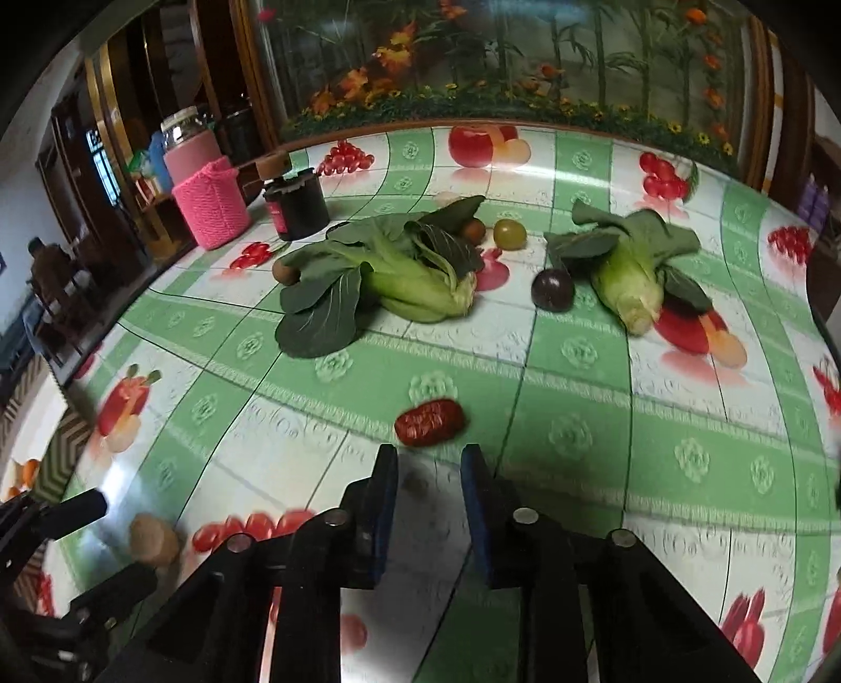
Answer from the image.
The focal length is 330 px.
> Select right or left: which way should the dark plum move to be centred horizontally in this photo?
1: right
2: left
2
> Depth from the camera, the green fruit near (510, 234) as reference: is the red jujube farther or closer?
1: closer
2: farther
1
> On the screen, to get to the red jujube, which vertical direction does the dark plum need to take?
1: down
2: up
1
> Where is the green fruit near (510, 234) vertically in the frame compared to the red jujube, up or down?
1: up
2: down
1
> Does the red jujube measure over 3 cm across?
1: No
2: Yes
1
